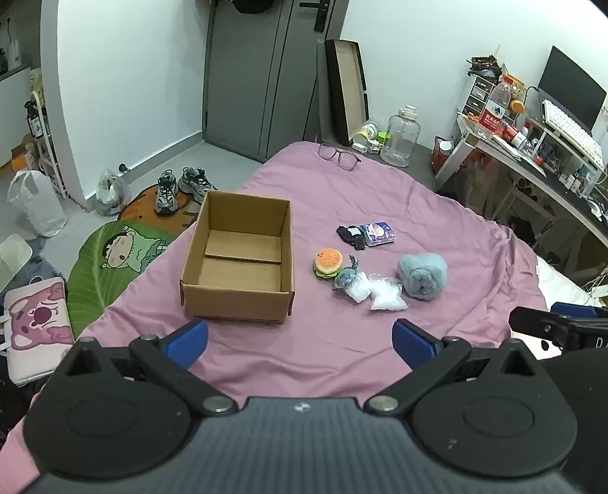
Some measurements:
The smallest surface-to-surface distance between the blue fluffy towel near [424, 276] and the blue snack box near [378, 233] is 10 cm.
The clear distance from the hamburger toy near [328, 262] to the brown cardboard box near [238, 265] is 5 cm.
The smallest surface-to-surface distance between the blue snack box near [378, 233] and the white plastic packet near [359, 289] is 12 cm.
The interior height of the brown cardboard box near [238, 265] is 9 cm.
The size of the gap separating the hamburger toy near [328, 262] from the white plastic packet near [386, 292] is 6 cm.
